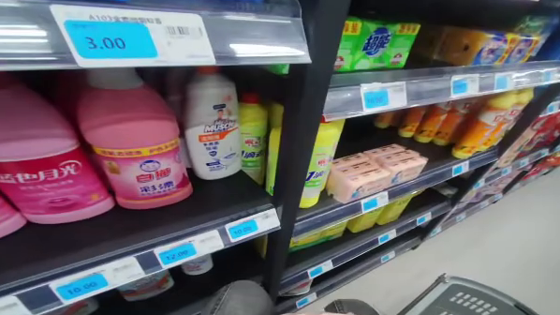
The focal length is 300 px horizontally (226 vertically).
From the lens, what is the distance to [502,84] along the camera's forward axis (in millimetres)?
526

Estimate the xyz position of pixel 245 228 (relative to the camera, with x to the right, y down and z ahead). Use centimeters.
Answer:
(-4.8, 13.2, 41.7)

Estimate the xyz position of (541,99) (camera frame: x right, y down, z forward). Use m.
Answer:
(0.685, -0.203, 0.768)

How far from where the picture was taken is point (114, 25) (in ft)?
0.67

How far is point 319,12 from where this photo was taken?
0.836 ft

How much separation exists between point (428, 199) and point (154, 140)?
1.00 m

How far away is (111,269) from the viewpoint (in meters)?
0.34

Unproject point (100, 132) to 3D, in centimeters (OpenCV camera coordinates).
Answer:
(-17.7, -3.0, 33.3)

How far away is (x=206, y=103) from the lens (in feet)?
1.33

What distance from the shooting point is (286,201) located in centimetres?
41.6

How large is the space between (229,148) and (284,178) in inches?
4.95

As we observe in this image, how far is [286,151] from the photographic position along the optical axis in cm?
36.7

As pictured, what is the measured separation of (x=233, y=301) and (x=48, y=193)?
1.077 feet

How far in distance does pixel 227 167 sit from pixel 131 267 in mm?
224

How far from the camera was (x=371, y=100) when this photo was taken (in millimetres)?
362

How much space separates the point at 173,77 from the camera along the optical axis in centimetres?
42.4
